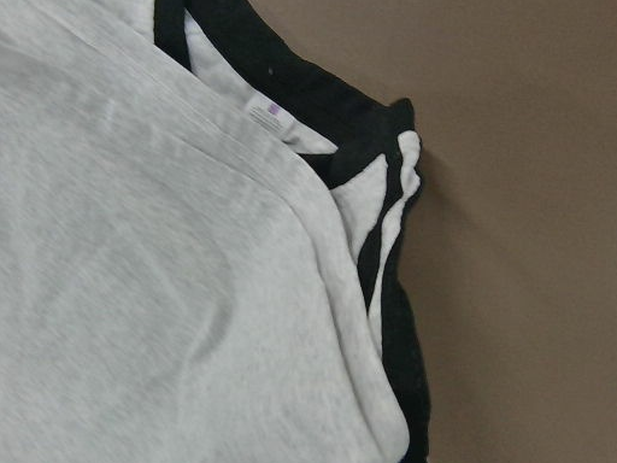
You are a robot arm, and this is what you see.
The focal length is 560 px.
<question>what is distance between the spot at [523, 390] and the spot at [331, 364]
(in centimetres) Number only.</question>
<answer>11.5</answer>
<question>Find the depth of the spot at [600, 412]. (in centimetres) Number only.</question>
<answer>28.2</answer>
<question>Which one's further back, the spot at [523, 390] or the spot at [331, 364]?</question>
<answer>spot at [523, 390]</answer>
<question>Estimate the true distance between the spot at [435, 7] and the spot at [600, 412]. (in centimetres) Number only.</question>
<answer>22.0</answer>
<question>Depth to the spot at [435, 7], please. (in centimetres) Number only.</question>
<answer>27.9</answer>
<question>I need the actual distance from the spot at [545, 42] to the spot at [445, 283], not the on-screen one. (in centimetres) Number only.</question>
<answer>13.0</answer>
<question>how far away is the spot at [62, 334] from the camera in this shot
(in centimetres) Number only.</question>
<answer>27.2</answer>
<question>What's the distance from my viewpoint to the spot at [445, 283]? (in centimetres) Number only.</question>
<answer>29.1</answer>
